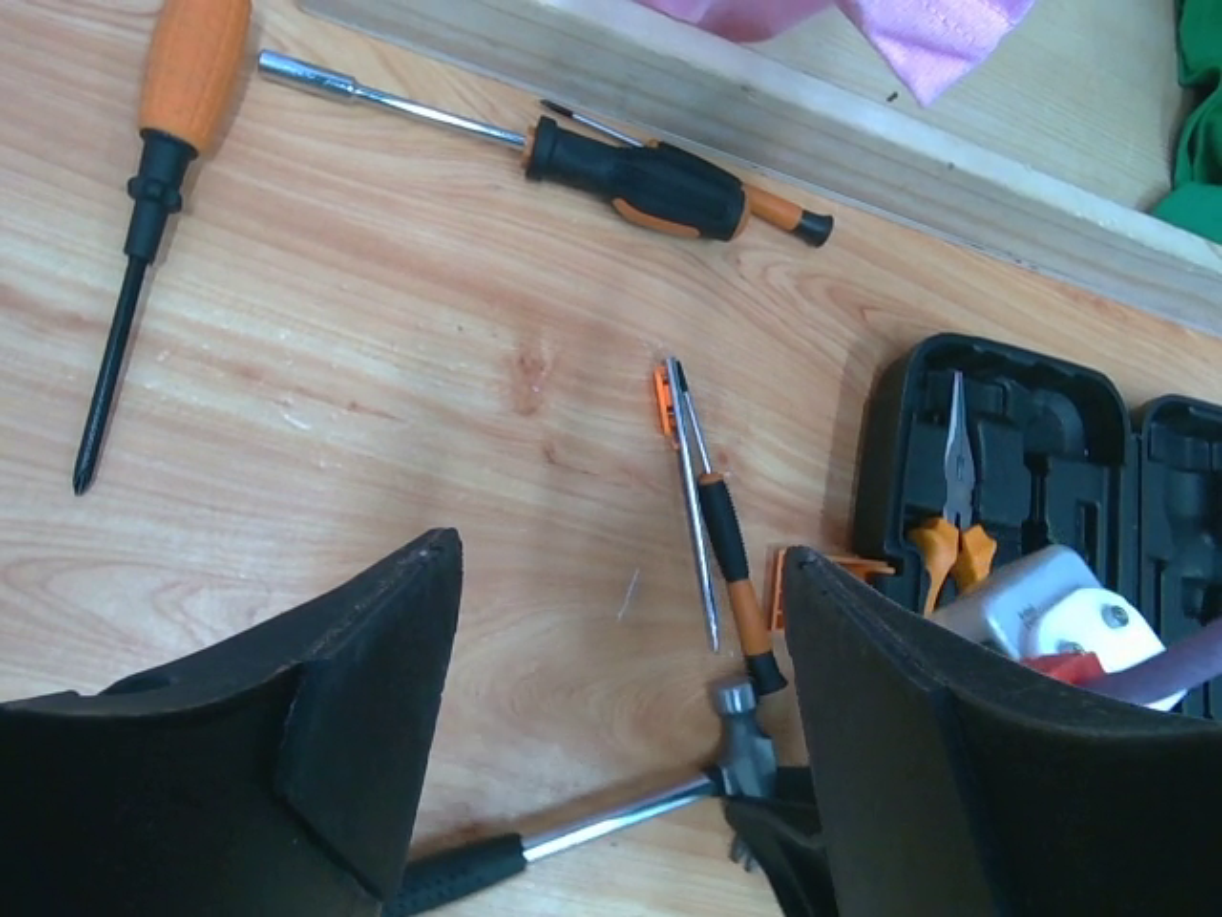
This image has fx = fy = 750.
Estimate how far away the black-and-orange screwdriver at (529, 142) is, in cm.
28.7
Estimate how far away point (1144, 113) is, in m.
0.449
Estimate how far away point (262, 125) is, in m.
0.276
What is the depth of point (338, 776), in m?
0.089
